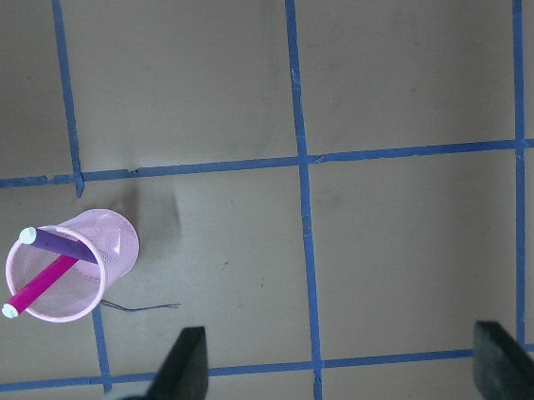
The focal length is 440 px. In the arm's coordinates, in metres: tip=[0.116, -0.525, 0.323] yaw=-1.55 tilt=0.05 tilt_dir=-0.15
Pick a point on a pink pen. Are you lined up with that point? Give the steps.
Pink pen: pixel (62, 265)
Spot straight below the gripper: (314, 209)
Gap right in the picture ≈ -0.241 m
Gap up in the picture ≈ -0.037 m
Picture right, in the arm's axes = (cos(yaw), sin(yaw)) = (cos(-1.55), sin(-1.55)) = (0.021, -1.000)
Picture up, in the arm's axes = (-sin(yaw), cos(yaw)) = (1.000, 0.021)
Move = gap right × picture right + gap up × picture up = -0.241 × (0.021, -1.000) + (-0.037) × (1.000, 0.021) = (-0.042, 0.240) m
New position = tip + move = (0.116, -0.525) + (-0.042, 0.240) = (0.074, -0.285) m
Distance to move = √((-0.042)² + 0.240²) = 0.244 m
Lined up (within 0.02 m)? 0.244 ≥ 0.02, so no
